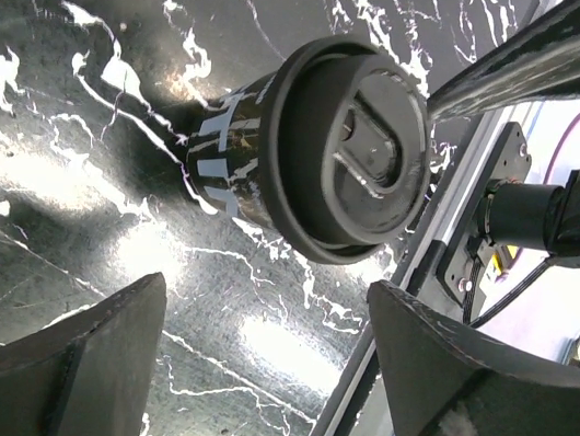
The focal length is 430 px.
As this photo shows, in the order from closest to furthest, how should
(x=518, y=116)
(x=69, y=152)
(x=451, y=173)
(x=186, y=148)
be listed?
1. (x=69, y=152)
2. (x=186, y=148)
3. (x=451, y=173)
4. (x=518, y=116)

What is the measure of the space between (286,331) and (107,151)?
0.163 metres

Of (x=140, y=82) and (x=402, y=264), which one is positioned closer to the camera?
(x=140, y=82)

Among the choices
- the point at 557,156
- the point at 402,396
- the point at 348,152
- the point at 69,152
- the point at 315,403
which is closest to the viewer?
the point at 402,396

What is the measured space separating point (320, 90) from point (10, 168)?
13.3 cm

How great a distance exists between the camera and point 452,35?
38.2 cm

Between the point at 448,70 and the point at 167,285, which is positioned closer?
the point at 167,285

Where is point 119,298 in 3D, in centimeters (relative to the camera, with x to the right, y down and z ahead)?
(-4.6, 2.2, 11.4)

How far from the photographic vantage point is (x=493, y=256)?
1.565 ft

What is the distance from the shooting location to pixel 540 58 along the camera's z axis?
0.102 meters

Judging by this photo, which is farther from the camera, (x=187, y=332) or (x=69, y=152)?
(x=187, y=332)

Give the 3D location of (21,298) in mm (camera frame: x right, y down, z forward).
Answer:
(-119, 36, 182)

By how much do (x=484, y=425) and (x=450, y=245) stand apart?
0.358m

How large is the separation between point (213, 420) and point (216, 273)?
3.64 inches

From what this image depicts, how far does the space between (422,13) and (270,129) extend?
0.270 meters

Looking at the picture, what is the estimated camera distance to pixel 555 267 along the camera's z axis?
609mm

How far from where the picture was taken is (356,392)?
0.350 m

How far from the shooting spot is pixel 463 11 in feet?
1.276

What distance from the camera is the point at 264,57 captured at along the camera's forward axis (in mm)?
254

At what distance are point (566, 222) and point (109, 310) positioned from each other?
0.377 meters

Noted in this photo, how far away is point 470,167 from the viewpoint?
43.5cm

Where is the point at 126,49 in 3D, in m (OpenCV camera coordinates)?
(-0.078, -0.080, 0.202)

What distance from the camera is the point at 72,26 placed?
0.186 meters
